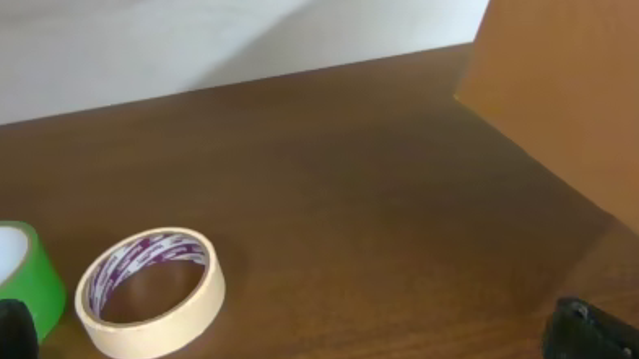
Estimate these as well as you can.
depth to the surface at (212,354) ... 12.1 in
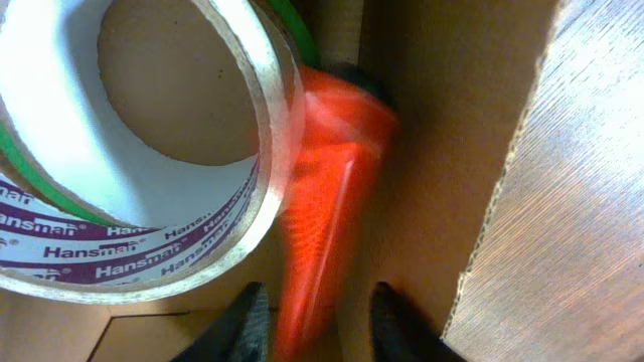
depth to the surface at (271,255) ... 6.7 in
